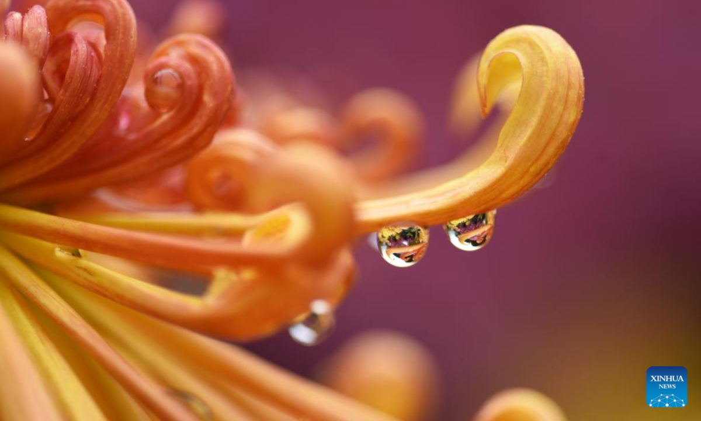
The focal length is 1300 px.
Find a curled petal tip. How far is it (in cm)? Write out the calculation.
Position in the image: (516, 135)
Endpoints: (369, 230), (571, 49)
Apparent size = sqrt((571 - 369)^2 + (230 - 49)^2) = 271 px
Real size ≈ 1.6 cm
Distance from the camera = focal length * real size / apparent size = 1300 * 1.6 / 271 = 7.7 cm
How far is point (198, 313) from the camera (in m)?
0.072
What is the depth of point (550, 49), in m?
0.076
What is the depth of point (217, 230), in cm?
8.9
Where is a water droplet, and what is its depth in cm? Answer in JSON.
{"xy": [471, 231], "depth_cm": 7.8}
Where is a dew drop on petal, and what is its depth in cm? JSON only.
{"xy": [402, 243], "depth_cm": 7.7}
